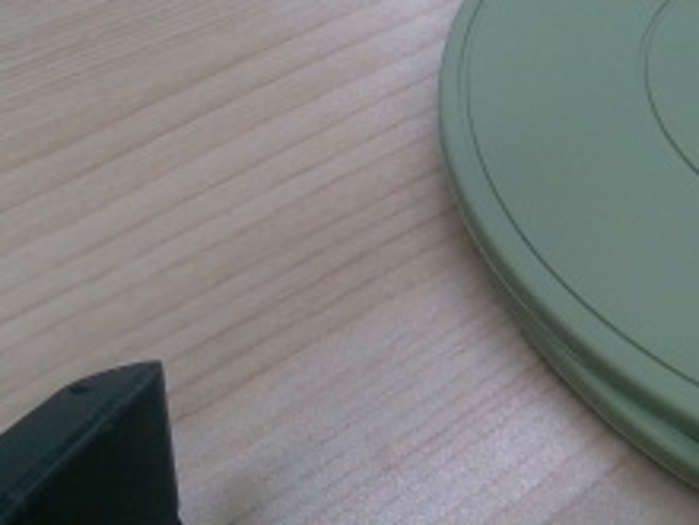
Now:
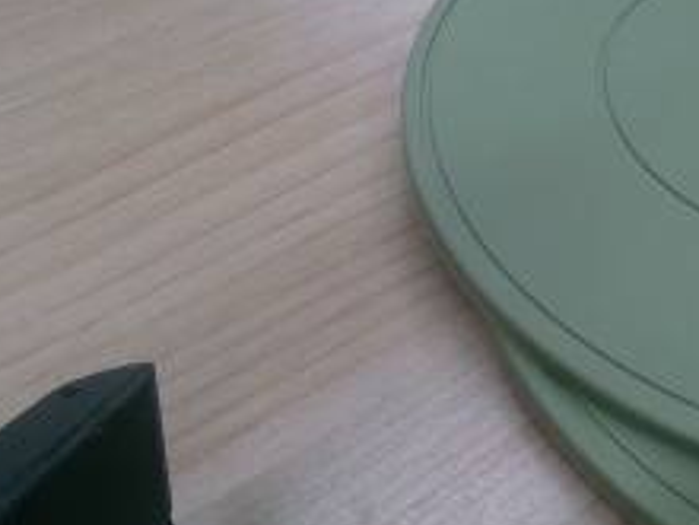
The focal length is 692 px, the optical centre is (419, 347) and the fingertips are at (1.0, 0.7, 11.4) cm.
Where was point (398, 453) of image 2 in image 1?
[410, 392]
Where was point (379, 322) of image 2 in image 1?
[388, 269]
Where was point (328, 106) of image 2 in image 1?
[329, 65]
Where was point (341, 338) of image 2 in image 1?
[351, 285]
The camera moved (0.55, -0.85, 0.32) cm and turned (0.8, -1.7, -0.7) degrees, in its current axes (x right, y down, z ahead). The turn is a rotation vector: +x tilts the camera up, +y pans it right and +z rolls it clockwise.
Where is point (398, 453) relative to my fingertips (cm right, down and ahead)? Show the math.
In image 1: (410, 392)
Lens distortion: small
Corrected for the turn = (410, 392) rotated by (-0.8, 1.7, 0.7) degrees = (430, 402)
Disparity in y = 402 − 453 = -51 px
Pixels from centre = 402 − 347 = 55 px
Depth = (focal length × move down − pixels from centre × move ahead) ÷ disparity = (692 × (-0.85) − 55 × 0.32) ÷ (-51) = (-588.2 − 17.6) ÷ (-51) = -605.8 ÷ (-51) = 11.9 cm
Right of the camera = (x − centre x) × depth ÷ focal length = (398 − 419) × 11.9 ÷ 692 = -0.4 cm
Down from the camera = (y − centre y) × depth ÷ focal length = (453 − 347) × 11.9 ÷ 692 = 1.8 cm
From the fingertips = (right, down, depth) − fingertips = (-0.4, 1.8, 11.9) − (1.0, 0.7, 11.4) = (-1.4, 1.1, 0.5) cm
Between the fingers? maybe
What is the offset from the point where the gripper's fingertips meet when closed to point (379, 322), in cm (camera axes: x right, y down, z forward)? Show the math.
In image 1: (388, 269)
Lens distortion: small
Corrected for the turn = (388, 269) rotated by (-0.8, 1.7, 0.7) degrees = (409, 279)
Disparity in y = 279 − 322 = -43 px
Pixels from centre = 279 − 347 = -68 px
Depth = (focal length × move down − pixels from centre × move ahead) ÷ disparity = (692 × (-0.85) − (-68) × 0.32) ÷ (-43) = (-588.2 − (-21.76)) ÷ (-43) = -566.44 ÷ (-43) = 13.2 cm
Right of the camera = (x − centre x) × depth ÷ focal length = (379 − 419) × 13.2 ÷ 692 = -0.8 cm
Down from the camera = (y − centre y) × depth ÷ focal length = (322 − 347) × 13.2 ÷ 692 = -0.5 cm
From the fingertips = (right, down, depth) − fingertips = (-0.8, -0.5, 13.2) − (1.0, 0.7, 11.4) = (-1.8, -1.2, 1.8) cm
Between the fingers? no
